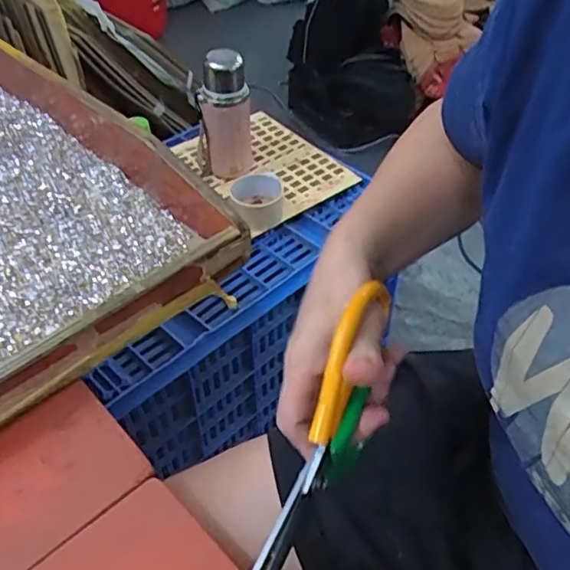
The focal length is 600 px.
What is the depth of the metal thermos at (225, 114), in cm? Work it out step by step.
Edges: (221, 48), (228, 180)
Real size parallel to the image plane ≈ 22.4 cm
Apparent size = √((228 - 221)² + (180 - 48)²) = 132 px
Depth = focal length × real size / apparent size = 600 × 22.4 / 132 = 101.8 cm
